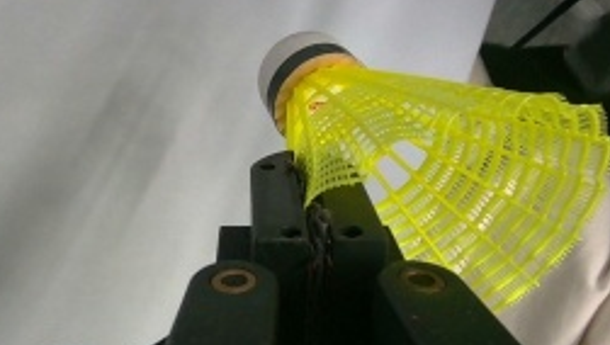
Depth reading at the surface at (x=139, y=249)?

I'd say 0.191 m.

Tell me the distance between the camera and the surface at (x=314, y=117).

Looks like 0.109 m.

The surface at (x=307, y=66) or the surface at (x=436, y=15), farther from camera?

That would be the surface at (x=436, y=15).

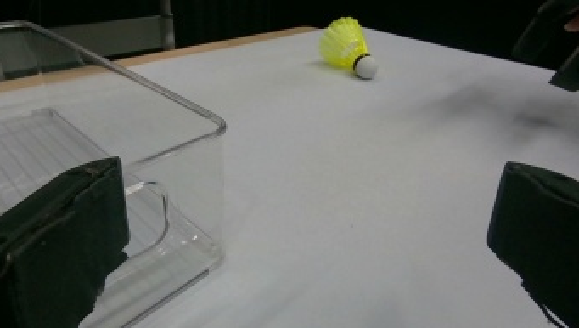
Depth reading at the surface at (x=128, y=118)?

I'd say 0.220 m.

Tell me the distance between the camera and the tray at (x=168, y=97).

Looks like 0.177 m.

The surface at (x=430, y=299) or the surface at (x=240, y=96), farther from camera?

That would be the surface at (x=240, y=96).

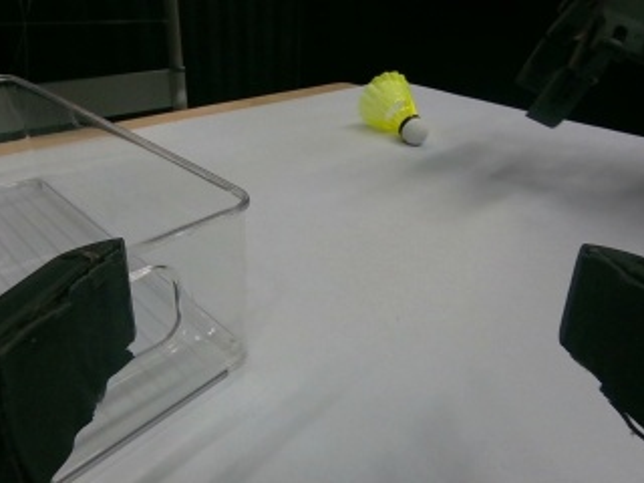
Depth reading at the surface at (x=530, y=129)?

I'd say 0.535 m.

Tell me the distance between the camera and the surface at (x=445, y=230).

Looks like 0.305 m.

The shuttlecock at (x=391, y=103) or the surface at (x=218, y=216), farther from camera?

That would be the shuttlecock at (x=391, y=103).

